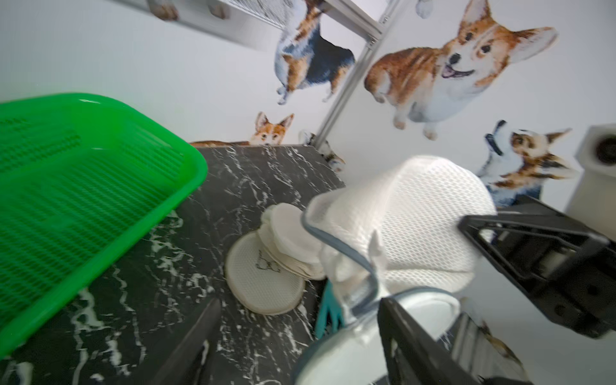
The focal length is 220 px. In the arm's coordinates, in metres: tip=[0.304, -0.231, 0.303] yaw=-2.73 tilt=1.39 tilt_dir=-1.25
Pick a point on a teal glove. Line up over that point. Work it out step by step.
Teal glove: at (330, 309)
Spot straight below the gripper: below the picture
Offset right in the picture: about 0.205 m
Offset up in the picture: about 0.148 m
Picture right, in the arm's axes = (cos(yaw), sin(yaw)) = (cos(-2.73), sin(-2.73)) = (-0.916, -0.400)
Picture up, in the arm's axes = (-sin(yaw), cos(yaw)) = (0.400, -0.916)
Move = offset right * picture right + offset up * picture up = 0.205 * (-0.916, -0.400) + 0.148 * (0.400, -0.916) = (-0.129, -0.218) m
Target = tip + move = (0.304, -0.231) + (-0.129, -0.218) = (0.175, -0.449) m
Length of the move = sqrt((-0.129)^2 + (-0.218)^2) = 0.253 m
Lined up already (within 0.02 m)? 0.253 >= 0.02, so no
